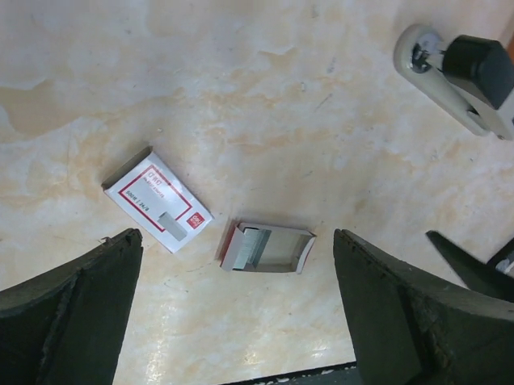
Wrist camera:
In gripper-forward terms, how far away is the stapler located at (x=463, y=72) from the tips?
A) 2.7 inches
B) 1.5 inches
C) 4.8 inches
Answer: C
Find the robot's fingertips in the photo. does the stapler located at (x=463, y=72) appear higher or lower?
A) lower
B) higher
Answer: B
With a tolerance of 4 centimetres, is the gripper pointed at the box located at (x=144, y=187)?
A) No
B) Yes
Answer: A
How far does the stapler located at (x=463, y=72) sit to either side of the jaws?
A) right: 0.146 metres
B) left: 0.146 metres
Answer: A
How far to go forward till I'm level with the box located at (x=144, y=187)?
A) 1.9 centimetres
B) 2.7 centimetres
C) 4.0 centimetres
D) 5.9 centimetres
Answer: D
